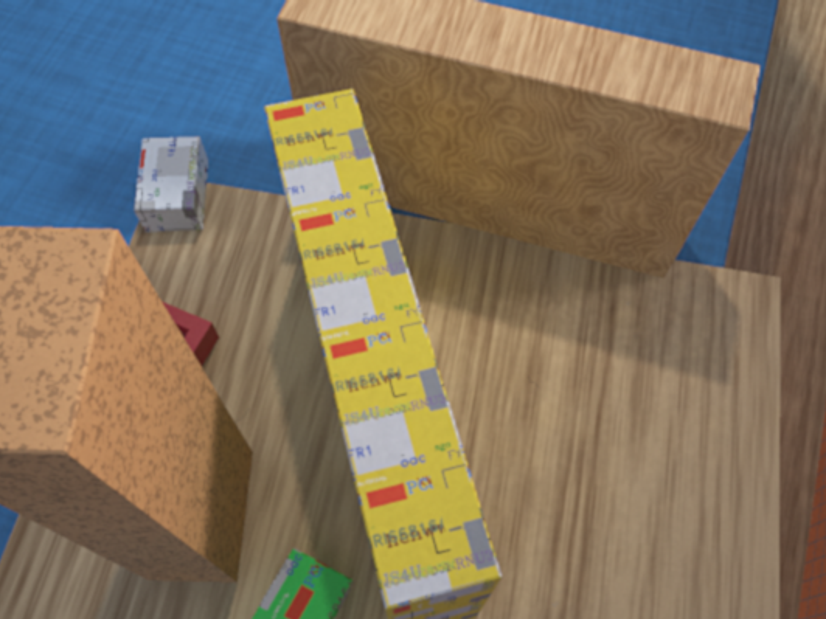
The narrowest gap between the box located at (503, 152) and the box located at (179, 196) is 62 millimetres.
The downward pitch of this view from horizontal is 61 deg.
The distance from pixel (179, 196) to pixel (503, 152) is 186 millimetres.
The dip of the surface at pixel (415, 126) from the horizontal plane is 90 deg.
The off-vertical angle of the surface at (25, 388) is 90 deg.
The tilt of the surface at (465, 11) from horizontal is 0 deg.
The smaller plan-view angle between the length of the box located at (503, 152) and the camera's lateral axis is 17 deg.
